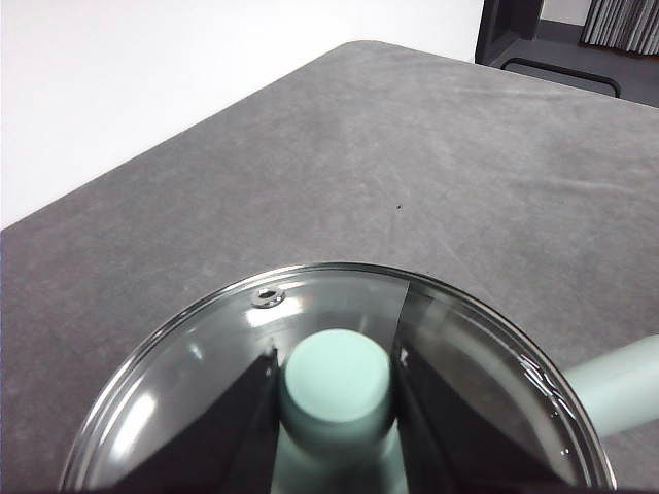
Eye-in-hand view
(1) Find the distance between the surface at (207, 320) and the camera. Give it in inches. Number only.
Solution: 6.9
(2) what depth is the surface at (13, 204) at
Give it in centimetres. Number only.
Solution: 43.5
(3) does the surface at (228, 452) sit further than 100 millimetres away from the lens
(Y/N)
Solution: N.
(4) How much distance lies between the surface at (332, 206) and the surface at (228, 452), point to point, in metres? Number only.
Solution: 0.388
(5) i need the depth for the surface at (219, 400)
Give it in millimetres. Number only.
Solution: 91
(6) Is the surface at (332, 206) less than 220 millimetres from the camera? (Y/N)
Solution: N.
